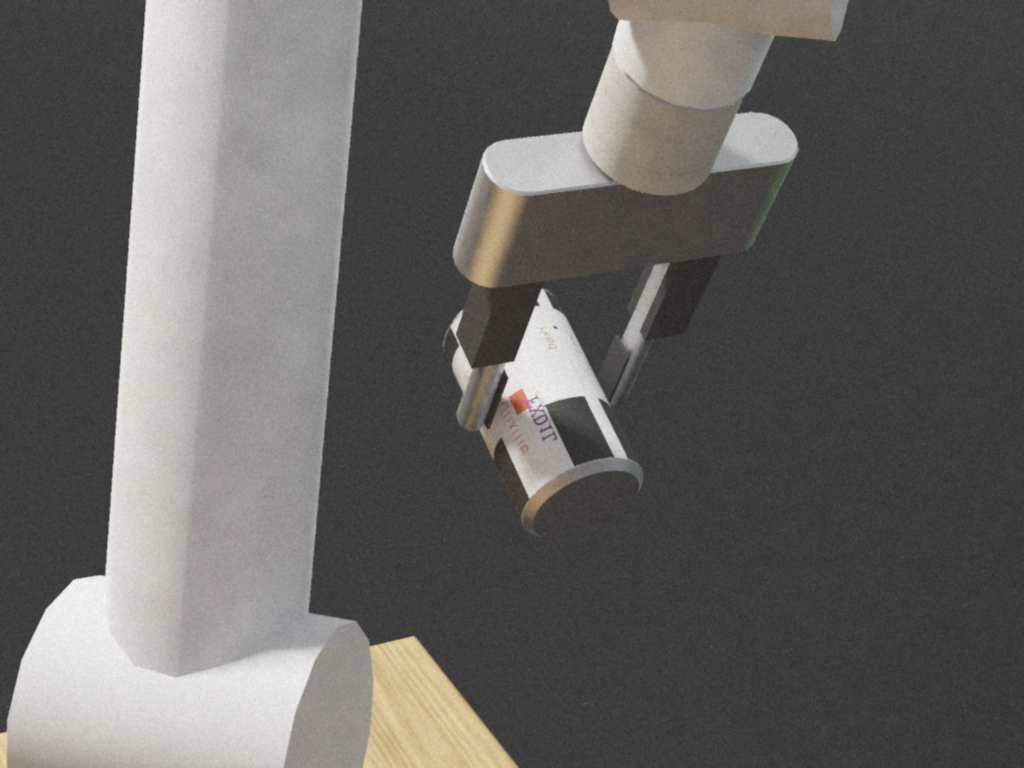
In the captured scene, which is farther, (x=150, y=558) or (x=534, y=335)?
(x=534, y=335)

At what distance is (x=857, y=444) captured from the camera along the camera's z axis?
2587 millimetres

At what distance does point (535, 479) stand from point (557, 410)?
0.037 metres

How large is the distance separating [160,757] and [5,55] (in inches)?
149.29

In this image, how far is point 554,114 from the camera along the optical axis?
12.680 ft

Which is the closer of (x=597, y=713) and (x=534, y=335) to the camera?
(x=534, y=335)

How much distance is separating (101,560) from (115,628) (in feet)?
5.654

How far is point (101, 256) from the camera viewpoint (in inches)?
123.15

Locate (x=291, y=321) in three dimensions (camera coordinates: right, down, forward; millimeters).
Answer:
(-64, -18, 571)

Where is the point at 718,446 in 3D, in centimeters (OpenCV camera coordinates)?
(27.1, 8.2, 257.2)

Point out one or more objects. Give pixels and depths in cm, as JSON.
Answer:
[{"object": "can", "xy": [555, 432], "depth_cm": 97.0}]

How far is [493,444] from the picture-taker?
0.995 metres

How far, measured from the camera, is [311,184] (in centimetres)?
56.7

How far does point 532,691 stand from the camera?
80.70 inches

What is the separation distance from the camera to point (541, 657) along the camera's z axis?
2.108 metres

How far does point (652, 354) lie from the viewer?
2.833m

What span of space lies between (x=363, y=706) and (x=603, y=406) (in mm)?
383

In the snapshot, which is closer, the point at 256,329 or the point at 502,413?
the point at 256,329
